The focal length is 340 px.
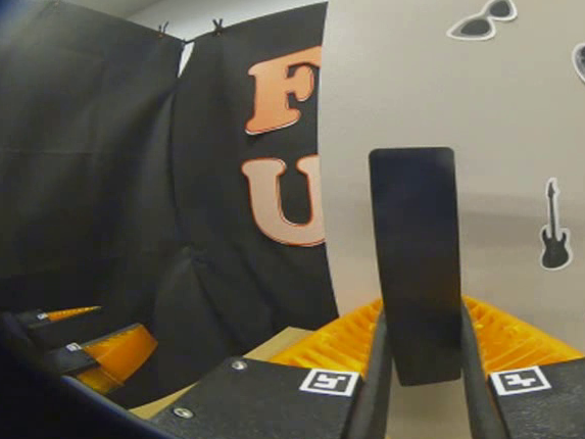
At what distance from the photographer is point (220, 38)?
55.3 cm

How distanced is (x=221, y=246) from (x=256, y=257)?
0.240 ft

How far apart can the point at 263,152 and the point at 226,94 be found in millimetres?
148

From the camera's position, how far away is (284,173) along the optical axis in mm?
558

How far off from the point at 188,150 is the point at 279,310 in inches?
14.61

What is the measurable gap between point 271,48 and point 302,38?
0.210ft

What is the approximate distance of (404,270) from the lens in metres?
0.116

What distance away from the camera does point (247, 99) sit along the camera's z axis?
558 millimetres

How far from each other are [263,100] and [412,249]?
1.693 feet

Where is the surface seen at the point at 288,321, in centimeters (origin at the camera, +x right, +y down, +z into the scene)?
(-2.1, 21.9, 60.3)

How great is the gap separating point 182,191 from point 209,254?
0.141 m

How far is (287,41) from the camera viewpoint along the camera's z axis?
20.97 inches

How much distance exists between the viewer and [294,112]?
0.547 meters

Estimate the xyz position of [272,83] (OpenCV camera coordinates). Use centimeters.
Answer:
(-5.3, -27.1, 54.6)

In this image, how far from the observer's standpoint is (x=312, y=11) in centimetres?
51.5

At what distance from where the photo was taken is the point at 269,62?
540 mm

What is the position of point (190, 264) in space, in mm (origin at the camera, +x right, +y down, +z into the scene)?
(-205, 101, 610)

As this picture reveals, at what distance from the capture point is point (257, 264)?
1.949 ft
